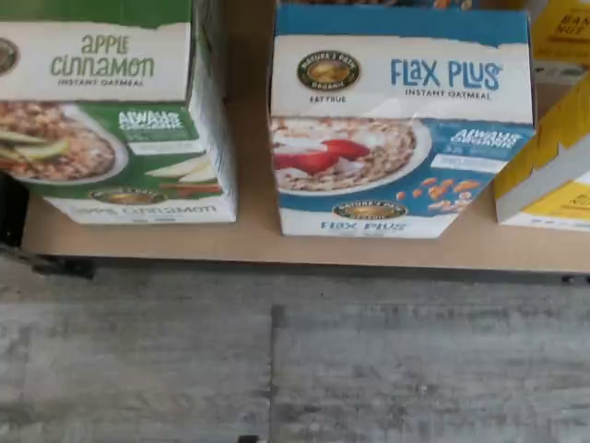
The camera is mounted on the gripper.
(1) Estimate depth: the spot at pixel [308, 280]. (in centimetres) Round it. Reply in plain English.
Solution: The range from the camera to the spot at pixel [308, 280] is 52 cm.
(2) Compute the norm of the vector from the spot at pixel [551, 345] to the spot at pixel [308, 280]. (in centimetres) Round it. Reply in plain English.
Solution: Taking depth into account, the spot at pixel [551, 345] and the spot at pixel [308, 280] are 23 cm apart.
(3) What's the camera depth reading for the spot at pixel [120, 398]? (in centimetres) Round it. Reply in plain English.
Solution: The distance from the camera to the spot at pixel [120, 398] is 50 cm.
(4) What's the distance from my viewpoint to the spot at pixel [548, 368]? (in centimetres) Round it. Reply in plain English.
Solution: Relative to the camera, the spot at pixel [548, 368] sits at a depth of 50 cm.
(5) Depth to the spot at pixel [190, 163], please. (in centimetres) Round it. Reply in plain English.
Solution: The spot at pixel [190, 163] is at a depth of 32 cm.
